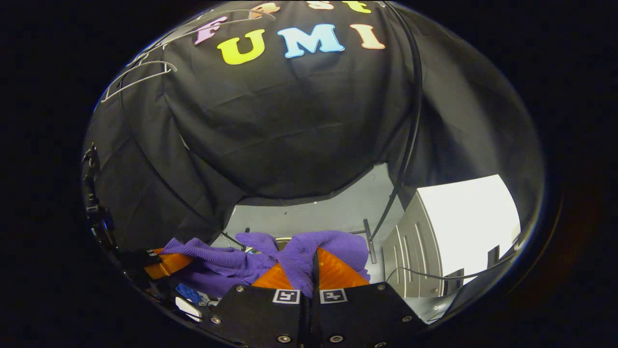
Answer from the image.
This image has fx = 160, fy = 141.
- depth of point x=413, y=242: 14.4 in
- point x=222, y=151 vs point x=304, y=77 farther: Point x=222, y=151
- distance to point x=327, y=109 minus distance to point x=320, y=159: -7.5 in
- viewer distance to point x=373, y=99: 31.7 in
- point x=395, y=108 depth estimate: 33.1 in
